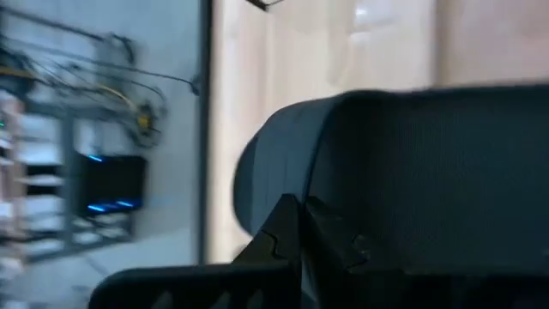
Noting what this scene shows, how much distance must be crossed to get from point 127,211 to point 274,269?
2.76 m

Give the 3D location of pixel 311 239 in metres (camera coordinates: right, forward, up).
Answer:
(0.011, 0.084, -0.025)

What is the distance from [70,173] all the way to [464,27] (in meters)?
2.58

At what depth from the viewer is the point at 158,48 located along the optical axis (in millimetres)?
2327

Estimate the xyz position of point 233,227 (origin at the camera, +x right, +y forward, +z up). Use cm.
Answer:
(-7.4, 47.8, -12.1)

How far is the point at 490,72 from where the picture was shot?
257 mm

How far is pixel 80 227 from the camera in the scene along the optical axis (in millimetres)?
2386

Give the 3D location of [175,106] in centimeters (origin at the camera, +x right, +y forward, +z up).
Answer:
(-80.1, 218.6, 40.1)

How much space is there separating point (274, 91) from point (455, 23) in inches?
9.13

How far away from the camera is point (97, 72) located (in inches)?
113.69

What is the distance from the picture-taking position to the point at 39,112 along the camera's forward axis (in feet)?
7.12

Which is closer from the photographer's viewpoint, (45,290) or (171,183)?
(171,183)

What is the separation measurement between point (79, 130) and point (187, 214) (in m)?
1.16

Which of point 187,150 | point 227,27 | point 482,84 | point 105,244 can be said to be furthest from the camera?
point 105,244

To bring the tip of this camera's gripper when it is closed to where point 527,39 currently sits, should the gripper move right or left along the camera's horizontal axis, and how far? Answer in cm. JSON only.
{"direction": "right", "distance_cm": 20.9}

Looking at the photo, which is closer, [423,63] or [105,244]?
[423,63]

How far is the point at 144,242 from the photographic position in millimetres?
2518

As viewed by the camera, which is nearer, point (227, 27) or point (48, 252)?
point (227, 27)

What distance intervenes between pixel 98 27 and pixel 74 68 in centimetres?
61.0

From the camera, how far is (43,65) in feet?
8.22

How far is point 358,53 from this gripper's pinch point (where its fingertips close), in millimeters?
278

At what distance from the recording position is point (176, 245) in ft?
7.29

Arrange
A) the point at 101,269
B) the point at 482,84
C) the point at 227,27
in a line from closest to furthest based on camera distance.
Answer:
the point at 482,84
the point at 227,27
the point at 101,269

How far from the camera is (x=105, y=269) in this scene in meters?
3.01

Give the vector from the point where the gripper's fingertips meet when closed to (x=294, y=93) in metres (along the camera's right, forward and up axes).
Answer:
(0.015, 0.279, 0.109)

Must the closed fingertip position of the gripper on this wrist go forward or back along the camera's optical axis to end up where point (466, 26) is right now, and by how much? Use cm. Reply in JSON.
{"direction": "forward", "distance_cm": 15.9}

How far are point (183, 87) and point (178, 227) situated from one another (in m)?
1.09
